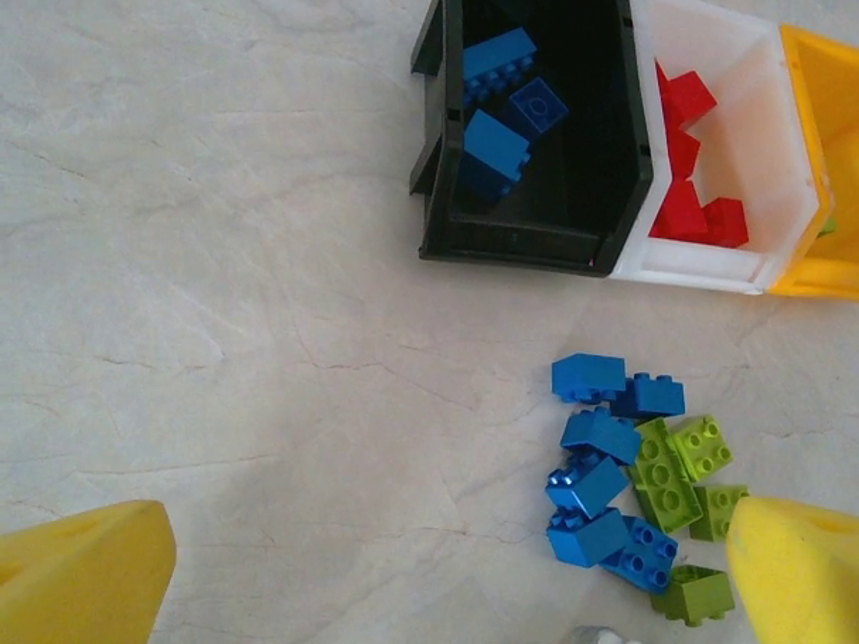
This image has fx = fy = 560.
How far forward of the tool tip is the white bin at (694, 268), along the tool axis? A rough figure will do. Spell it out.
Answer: twenty-six centimetres
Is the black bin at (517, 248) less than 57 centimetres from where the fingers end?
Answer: yes
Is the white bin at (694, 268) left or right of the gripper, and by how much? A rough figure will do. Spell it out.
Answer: right: sixteen centimetres
